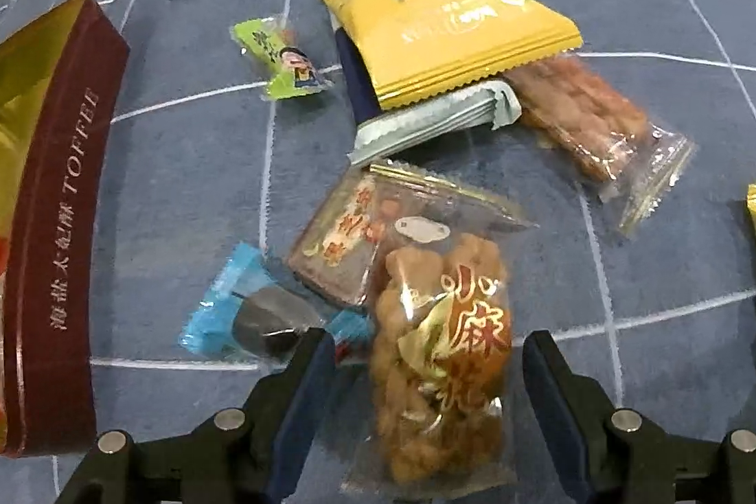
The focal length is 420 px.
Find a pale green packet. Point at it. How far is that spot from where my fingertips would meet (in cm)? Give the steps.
Where the fingertips would meet: pixel (426, 334), depth ~ 13.1 cm
Pale green packet: pixel (434, 117), depth ~ 12.6 cm
Forward = object depth - fingertip depth = 12.6 - 13.1 = -0.5 cm
Right of the fingertips ~ 0.3 cm
Down from the fingertips ~ -6.7 cm
Straight-line distance = sqrt(forward**2 + right**2 + down**2) = sqrt((-0.5)**2 + 0.3**2 + (-6.7)**2) = 6.7 cm
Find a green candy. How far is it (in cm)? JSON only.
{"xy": [283, 59], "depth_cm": 16.1}
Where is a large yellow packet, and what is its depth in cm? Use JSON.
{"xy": [445, 24], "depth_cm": 12.4}
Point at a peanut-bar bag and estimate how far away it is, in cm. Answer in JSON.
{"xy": [599, 121], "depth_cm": 15.1}
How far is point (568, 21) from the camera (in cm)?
12.6
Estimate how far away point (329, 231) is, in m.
0.13
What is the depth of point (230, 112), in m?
0.17
